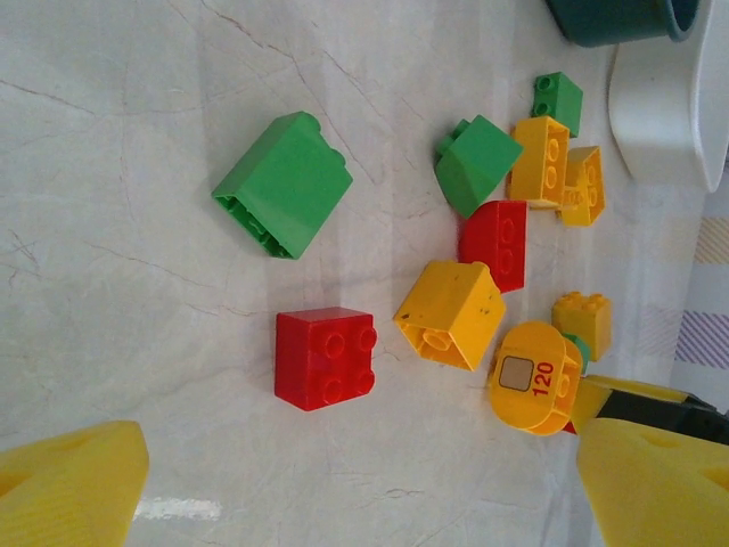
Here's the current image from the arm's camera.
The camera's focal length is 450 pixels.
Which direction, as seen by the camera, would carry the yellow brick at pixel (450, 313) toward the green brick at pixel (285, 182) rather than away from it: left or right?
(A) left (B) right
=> A
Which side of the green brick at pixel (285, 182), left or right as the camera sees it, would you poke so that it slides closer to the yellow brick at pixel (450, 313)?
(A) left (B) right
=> A
